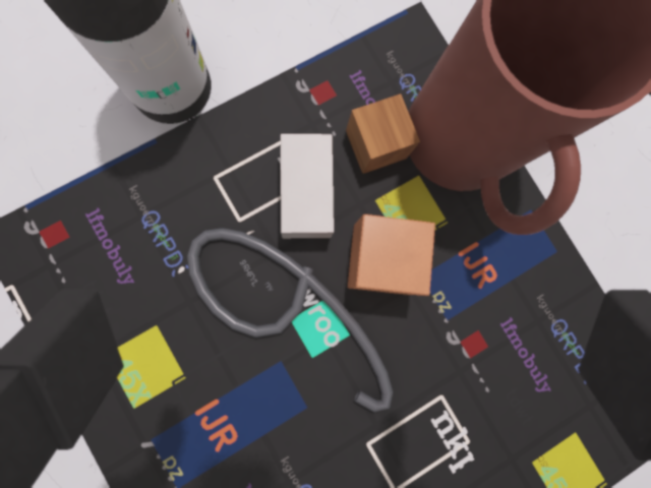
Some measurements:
If you stretched a string from the mug seen at <514, 124> straight to the spot at <364, 216>, how long would it be?
a: 0.317 m b: 0.084 m c: 0.163 m d: 0.043 m
-> b
Depth reading at the mug seen at <514, 124>?
a: 0.172 m b: 0.108 m c: 0.067 m d: 0.276 m
-> a
how far is the bottle seen at <142, 52> from the block seen at <306, 186> in real life
a: 0.151 m b: 0.102 m
-> b
Depth of the bottle seen at <142, 52> from the viewer?
a: 0.396 m b: 0.187 m c: 1.776 m d: 0.839 m
-> b
I'd like to know the distance between the spot at <165, 373> and the spot at <501, 475>.
a: 0.066 m b: 0.210 m c: 0.097 m d: 0.143 m
-> b
In this picture, how far from the camera is the spot at <364, 216>?
a: 0.223 m b: 0.132 m
-> a
